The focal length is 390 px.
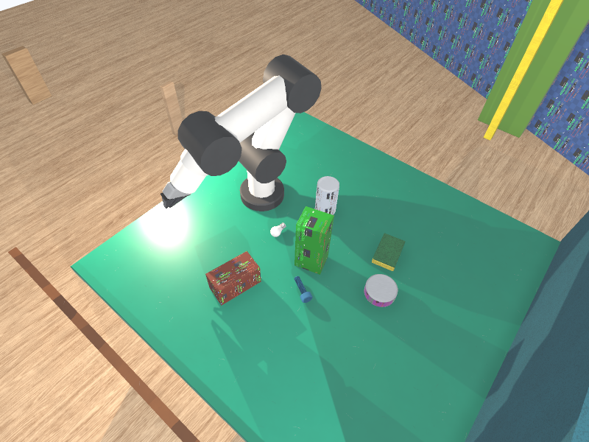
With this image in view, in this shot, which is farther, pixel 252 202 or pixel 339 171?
pixel 339 171

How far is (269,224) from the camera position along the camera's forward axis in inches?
47.76

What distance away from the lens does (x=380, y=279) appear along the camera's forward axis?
1.057 meters

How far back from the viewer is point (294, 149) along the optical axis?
143.3cm

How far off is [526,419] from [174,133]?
8.697 feet

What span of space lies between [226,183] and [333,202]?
1.243 ft

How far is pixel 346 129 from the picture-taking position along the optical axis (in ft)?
9.432

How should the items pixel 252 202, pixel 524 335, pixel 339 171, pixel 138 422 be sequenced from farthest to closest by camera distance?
pixel 138 422, pixel 339 171, pixel 252 202, pixel 524 335

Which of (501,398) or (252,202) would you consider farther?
(252,202)

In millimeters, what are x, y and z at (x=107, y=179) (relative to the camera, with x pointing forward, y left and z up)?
(2504, 1186, 264)

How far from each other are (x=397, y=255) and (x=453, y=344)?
26.9 centimetres

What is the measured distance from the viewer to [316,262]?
3.493 ft

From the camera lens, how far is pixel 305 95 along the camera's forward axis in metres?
1.021

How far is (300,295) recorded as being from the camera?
103.6 centimetres

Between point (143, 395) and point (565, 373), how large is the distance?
0.709m

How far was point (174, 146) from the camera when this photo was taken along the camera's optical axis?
271.7 centimetres

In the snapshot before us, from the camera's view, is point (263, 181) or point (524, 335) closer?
point (524, 335)

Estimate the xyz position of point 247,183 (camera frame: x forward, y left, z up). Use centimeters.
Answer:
(127.2, 15.3, 12.0)

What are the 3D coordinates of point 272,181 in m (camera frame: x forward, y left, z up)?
(1.211, 0.067, 0.121)

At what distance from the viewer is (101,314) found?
192.4cm

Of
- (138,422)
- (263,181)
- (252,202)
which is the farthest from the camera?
(138,422)

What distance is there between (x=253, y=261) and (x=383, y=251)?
0.375 meters

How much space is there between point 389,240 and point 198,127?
62.0 cm
